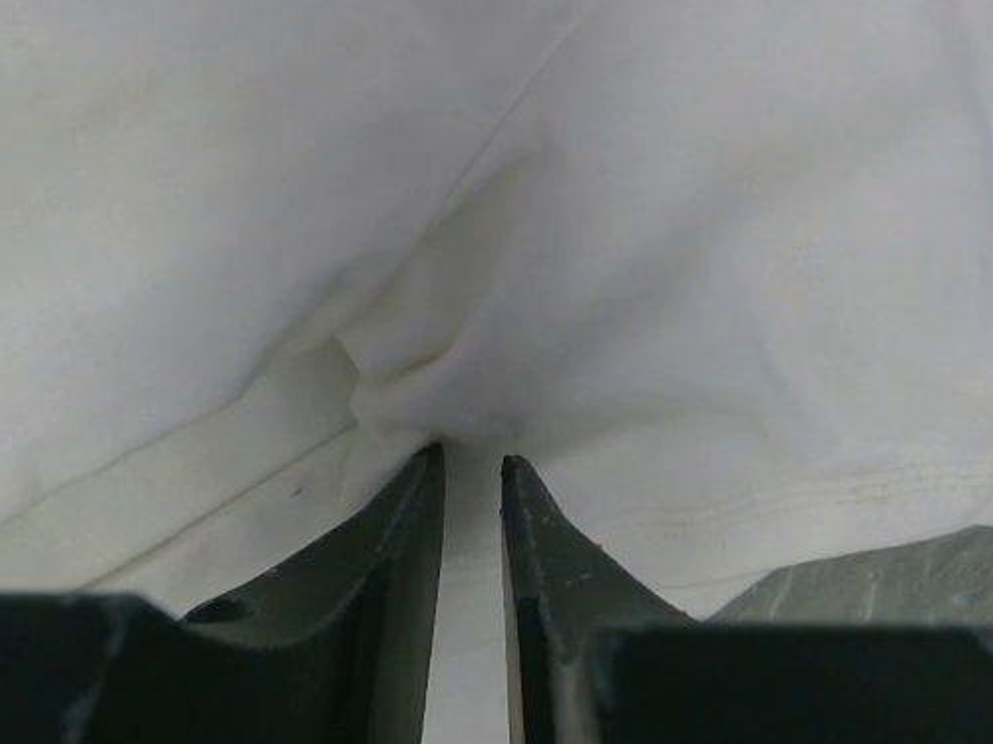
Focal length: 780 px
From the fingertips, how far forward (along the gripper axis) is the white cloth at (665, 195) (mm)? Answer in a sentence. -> The axial distance from the jaws to the white cloth at (665, 195) is 39 mm.
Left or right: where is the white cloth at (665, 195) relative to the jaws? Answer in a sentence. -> The white cloth at (665, 195) lies to the gripper's right.
